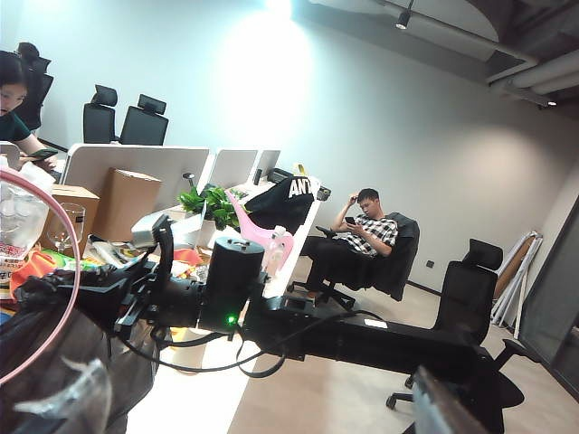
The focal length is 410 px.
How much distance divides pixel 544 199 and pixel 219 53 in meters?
4.26

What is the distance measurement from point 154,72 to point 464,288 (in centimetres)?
422.1

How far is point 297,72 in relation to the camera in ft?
16.07

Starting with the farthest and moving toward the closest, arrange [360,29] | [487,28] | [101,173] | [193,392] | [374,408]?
[360,29]
[487,28]
[374,408]
[101,173]
[193,392]

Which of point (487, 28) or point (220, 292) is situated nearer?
point (220, 292)

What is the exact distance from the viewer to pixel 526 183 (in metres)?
4.98

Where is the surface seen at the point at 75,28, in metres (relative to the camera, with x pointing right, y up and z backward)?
(-2.613, 2.240, -4.858)

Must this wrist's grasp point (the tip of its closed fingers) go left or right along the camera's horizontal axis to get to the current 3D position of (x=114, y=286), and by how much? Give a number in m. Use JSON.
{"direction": "left", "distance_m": 0.193}

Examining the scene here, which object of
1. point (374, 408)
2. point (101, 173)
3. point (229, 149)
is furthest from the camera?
point (229, 149)

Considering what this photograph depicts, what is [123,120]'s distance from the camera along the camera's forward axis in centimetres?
497.7

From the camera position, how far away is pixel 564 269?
449.7 centimetres

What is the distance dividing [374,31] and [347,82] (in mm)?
649

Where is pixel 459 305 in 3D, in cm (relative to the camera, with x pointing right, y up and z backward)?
(98.5, -53.0, -251.1)

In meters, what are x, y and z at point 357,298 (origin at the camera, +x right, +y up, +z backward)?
(0.614, -0.818, -4.161)

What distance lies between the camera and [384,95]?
4.91 m

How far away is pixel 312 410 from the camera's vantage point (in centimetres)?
220.2

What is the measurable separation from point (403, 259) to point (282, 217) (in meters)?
1.70

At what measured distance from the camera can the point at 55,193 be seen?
102.3cm

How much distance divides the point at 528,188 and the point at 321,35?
10.104 ft

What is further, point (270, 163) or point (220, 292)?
point (270, 163)

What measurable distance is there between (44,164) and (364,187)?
3813 mm

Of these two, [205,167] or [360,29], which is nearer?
[205,167]

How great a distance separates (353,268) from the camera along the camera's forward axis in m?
3.47

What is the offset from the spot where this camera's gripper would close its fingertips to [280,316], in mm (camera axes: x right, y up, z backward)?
(-10, -76, -381)

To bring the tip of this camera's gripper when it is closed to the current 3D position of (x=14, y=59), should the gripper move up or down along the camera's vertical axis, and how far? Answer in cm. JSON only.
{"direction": "up", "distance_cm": 70.7}

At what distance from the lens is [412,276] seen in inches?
204.27

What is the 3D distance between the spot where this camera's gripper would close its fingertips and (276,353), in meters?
0.40
